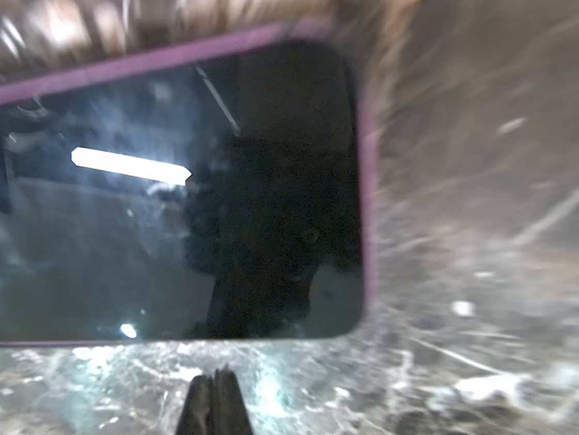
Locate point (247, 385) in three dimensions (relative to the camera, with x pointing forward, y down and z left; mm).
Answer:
(125, 55, 16)

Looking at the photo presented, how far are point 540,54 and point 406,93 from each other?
0.088 feet

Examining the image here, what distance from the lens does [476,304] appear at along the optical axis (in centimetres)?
11.4

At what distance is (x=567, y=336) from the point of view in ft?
0.393

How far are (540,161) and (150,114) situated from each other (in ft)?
0.312

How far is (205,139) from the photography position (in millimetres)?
87

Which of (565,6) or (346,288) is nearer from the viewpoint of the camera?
(565,6)

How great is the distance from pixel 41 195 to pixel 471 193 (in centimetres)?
11.7

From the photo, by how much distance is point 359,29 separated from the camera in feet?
0.264

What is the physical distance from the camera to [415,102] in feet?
0.289

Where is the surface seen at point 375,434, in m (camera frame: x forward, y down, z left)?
(0.137, 0.071, -0.028)

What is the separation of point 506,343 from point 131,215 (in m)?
0.115

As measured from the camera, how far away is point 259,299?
4.28 inches

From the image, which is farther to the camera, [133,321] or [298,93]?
[133,321]

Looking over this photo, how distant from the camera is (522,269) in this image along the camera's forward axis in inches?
4.31

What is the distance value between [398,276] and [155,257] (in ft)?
0.231

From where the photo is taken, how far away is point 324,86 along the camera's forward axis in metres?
0.085

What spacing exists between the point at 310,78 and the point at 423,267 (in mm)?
59

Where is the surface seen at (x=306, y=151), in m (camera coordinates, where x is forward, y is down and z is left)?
(0.091, -0.016, -0.003)

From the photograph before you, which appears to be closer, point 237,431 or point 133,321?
point 237,431

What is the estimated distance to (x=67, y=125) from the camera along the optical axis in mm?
82
